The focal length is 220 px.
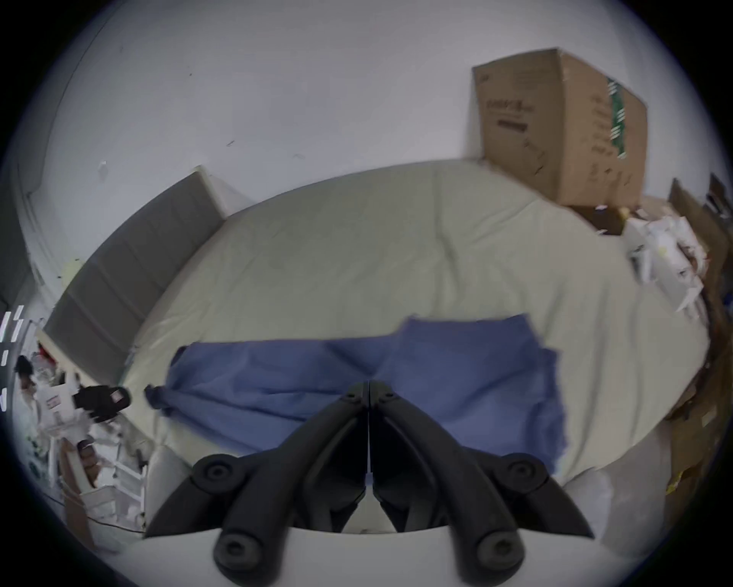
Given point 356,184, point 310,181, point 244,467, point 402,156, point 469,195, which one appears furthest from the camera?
point 310,181

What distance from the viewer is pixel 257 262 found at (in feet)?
1.76

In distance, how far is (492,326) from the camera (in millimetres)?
246

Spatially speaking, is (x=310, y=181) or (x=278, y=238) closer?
(x=278, y=238)

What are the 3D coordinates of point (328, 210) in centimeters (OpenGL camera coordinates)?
(-12.3, 26.9, -66.3)

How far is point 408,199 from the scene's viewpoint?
59.2cm

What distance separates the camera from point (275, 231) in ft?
2.17

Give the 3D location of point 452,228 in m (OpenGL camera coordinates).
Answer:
(0.188, 0.143, -0.439)

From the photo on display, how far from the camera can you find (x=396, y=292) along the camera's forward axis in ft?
1.14

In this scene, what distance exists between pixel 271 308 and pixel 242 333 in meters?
0.07

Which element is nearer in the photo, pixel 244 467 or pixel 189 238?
pixel 244 467

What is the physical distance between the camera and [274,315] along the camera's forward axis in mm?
380

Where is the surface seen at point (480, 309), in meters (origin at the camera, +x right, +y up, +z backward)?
(0.165, -0.022, -0.286)

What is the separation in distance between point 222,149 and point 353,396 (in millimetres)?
1361

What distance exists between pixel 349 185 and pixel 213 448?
92.3 centimetres

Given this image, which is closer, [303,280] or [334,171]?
[303,280]

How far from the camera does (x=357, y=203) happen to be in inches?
25.54

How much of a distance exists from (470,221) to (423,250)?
0.526ft

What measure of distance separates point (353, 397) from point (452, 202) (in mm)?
579

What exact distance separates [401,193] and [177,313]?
2.579 ft

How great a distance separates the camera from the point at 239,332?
37.0 centimetres

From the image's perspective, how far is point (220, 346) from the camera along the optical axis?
0.35m

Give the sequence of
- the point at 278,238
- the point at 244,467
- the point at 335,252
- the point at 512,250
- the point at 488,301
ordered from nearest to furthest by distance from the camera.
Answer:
the point at 244,467, the point at 488,301, the point at 512,250, the point at 335,252, the point at 278,238
